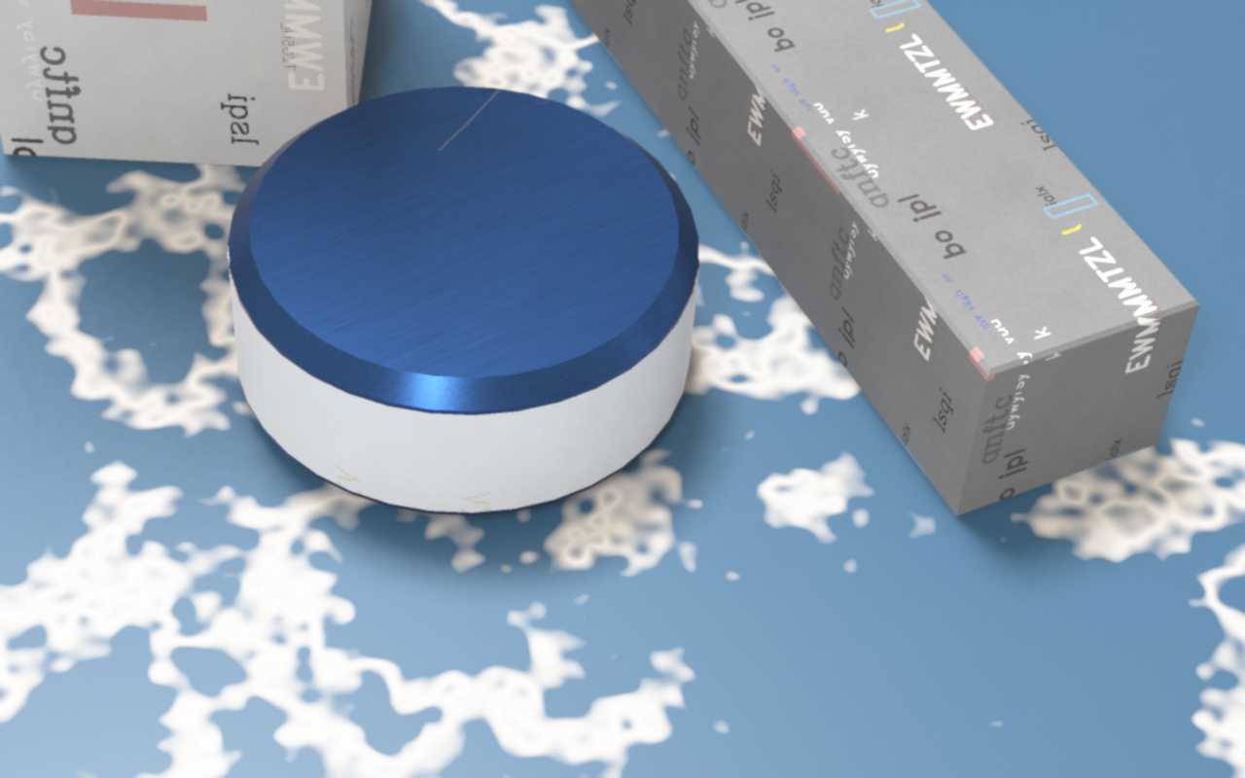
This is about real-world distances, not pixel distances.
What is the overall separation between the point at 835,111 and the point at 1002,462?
0.075m

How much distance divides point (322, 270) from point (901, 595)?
0.117 meters

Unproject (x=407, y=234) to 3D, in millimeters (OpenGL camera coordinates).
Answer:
(-38, 27, -447)

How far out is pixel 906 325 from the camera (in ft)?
1.475

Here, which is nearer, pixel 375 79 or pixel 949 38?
pixel 949 38

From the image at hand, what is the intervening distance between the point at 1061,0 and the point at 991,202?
123mm

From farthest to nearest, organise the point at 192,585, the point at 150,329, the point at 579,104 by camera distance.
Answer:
the point at 579,104, the point at 150,329, the point at 192,585

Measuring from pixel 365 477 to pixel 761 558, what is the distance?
7.1 centimetres

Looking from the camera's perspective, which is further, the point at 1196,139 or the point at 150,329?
the point at 1196,139

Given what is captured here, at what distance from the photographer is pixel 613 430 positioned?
442 mm

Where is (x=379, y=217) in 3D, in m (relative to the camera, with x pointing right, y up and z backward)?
(-0.044, 0.031, -0.450)

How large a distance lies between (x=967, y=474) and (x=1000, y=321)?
0.095 ft

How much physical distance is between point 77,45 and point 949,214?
0.565 feet

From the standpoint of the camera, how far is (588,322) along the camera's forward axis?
1.425 feet

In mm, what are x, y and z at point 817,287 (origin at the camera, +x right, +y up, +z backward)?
(37, 19, -479)

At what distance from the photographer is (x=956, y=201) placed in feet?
1.497

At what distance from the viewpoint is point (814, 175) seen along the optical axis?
0.466 metres

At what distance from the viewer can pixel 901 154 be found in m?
0.465

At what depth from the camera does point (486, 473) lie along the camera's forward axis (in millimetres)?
435

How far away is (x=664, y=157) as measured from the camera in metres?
0.519

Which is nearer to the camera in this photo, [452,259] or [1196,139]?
[452,259]

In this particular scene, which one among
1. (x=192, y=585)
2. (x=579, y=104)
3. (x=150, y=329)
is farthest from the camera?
(x=579, y=104)

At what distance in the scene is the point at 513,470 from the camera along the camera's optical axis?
1.431ft
